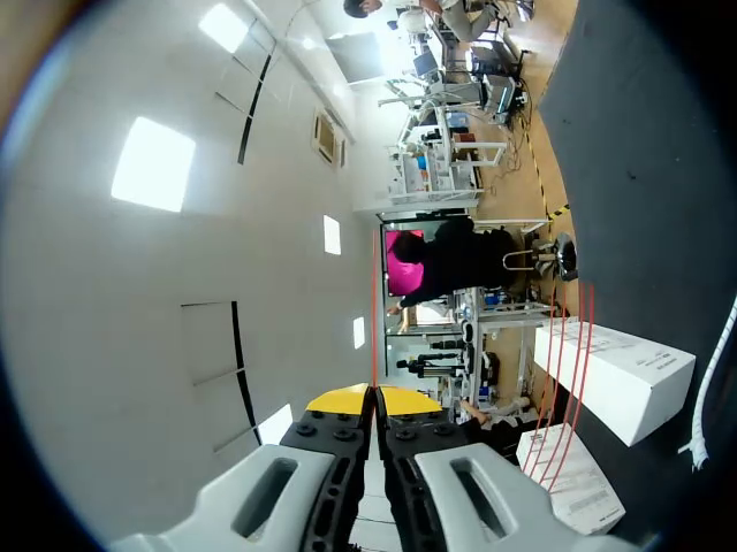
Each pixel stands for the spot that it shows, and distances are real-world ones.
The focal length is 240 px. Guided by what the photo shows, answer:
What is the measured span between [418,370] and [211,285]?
3467mm

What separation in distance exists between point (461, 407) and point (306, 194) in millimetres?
3087

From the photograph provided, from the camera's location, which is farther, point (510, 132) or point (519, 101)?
point (510, 132)

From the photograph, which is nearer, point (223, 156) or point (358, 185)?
point (223, 156)

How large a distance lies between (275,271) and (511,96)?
9.774 feet

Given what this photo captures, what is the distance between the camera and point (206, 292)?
4.961 ft

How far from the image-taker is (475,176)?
3941 millimetres

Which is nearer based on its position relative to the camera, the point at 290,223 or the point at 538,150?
the point at 538,150

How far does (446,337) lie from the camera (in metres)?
5.903

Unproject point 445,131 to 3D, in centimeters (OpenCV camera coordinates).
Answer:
(84.2, -179.2, 241.2)

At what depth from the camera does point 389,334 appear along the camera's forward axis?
6.235 metres

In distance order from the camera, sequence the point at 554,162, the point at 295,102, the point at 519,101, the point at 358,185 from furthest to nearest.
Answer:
the point at 358,185 > the point at 295,102 > the point at 519,101 > the point at 554,162

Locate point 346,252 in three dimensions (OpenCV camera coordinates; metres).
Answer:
(-0.526, -0.537, 4.439)

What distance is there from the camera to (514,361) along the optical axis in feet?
8.846

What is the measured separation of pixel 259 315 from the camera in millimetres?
2124

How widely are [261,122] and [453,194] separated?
3.533 metres

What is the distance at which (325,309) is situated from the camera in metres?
3.539

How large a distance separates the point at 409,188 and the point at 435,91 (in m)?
2.522

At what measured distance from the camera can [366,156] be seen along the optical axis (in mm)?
4717

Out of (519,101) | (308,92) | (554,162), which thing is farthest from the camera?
(308,92)

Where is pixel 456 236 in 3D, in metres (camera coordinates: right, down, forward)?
(0.503, -0.278, 1.414)

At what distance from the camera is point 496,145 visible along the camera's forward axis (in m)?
2.251

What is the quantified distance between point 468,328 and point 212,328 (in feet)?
6.554
